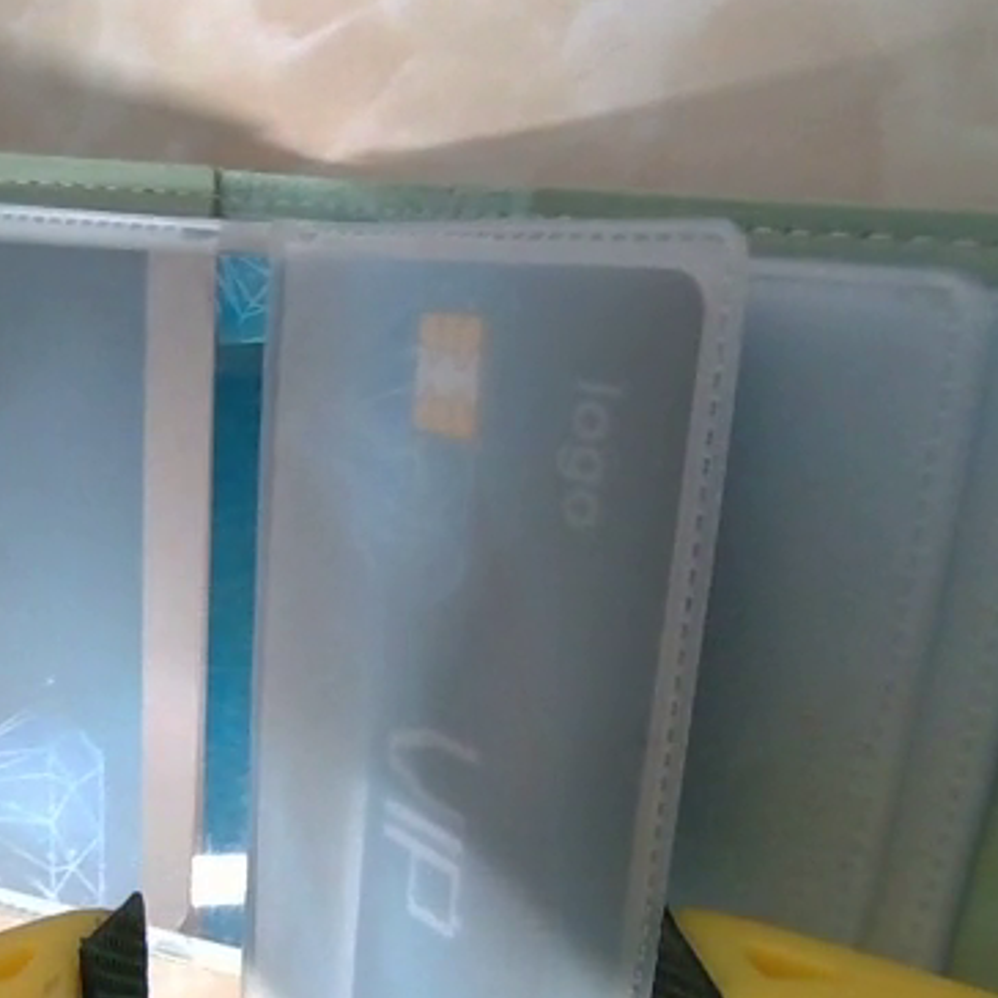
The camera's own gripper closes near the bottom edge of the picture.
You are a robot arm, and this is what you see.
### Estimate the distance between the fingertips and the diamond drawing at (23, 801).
7.2 cm.

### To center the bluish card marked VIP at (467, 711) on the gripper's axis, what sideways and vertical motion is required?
Right 0.7 cm, up 1.4 cm.

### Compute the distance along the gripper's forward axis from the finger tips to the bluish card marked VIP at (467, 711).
1.7 cm.

